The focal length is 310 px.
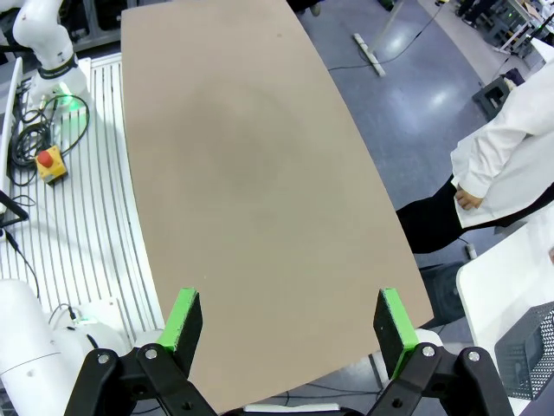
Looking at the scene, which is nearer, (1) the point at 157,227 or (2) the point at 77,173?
(1) the point at 157,227

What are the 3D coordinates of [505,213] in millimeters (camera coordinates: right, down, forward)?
(776, -2, 871)

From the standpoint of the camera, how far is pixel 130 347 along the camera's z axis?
62.9 cm

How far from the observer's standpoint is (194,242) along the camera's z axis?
63.0 centimetres

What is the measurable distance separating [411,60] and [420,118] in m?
0.747

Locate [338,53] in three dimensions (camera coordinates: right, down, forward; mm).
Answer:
(488, -1298, 2270)

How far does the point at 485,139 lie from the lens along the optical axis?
29.42 inches

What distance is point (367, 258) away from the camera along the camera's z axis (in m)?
0.709

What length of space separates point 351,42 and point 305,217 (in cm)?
229.7

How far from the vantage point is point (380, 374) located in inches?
59.61

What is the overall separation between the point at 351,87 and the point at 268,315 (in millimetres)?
2001

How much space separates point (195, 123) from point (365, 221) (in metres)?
0.478

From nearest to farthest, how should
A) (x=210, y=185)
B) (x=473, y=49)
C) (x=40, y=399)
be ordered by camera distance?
(x=40, y=399)
(x=210, y=185)
(x=473, y=49)

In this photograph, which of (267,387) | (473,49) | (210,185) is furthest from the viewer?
(473,49)

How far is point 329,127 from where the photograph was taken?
0.811 metres

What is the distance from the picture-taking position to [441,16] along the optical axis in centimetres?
316.6

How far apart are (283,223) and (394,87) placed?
2130 millimetres

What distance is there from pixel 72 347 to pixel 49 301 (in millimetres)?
324

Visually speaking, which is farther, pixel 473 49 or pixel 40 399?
pixel 473 49

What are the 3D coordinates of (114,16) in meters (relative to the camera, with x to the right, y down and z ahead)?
(-1.101, -1.325, 1.600)

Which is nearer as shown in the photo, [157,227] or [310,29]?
[157,227]

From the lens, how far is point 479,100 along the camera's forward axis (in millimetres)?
2579

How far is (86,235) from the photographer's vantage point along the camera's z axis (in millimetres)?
702
